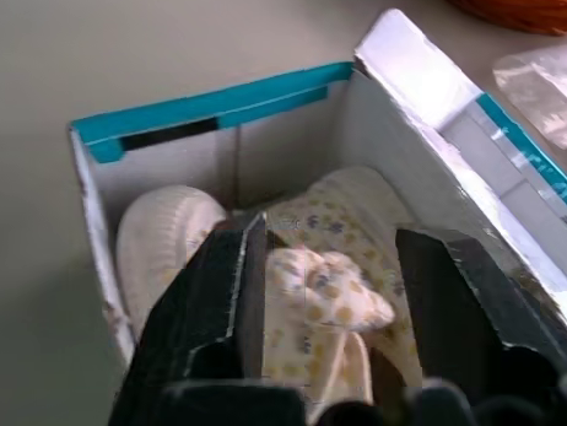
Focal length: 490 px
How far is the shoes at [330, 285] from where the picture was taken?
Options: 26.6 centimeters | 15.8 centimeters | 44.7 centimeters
15.8 centimeters

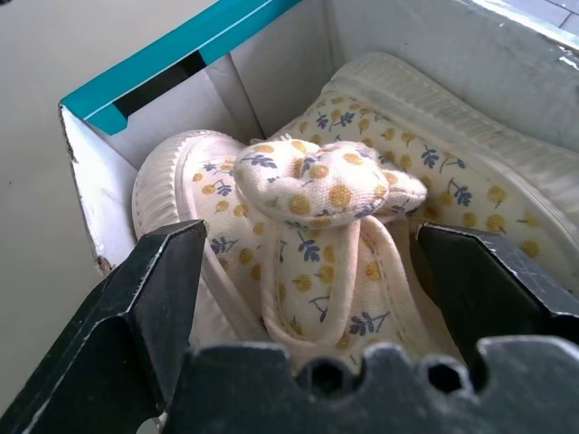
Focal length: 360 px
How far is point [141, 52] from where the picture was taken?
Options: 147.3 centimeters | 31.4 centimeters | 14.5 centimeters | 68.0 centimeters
14.5 centimeters

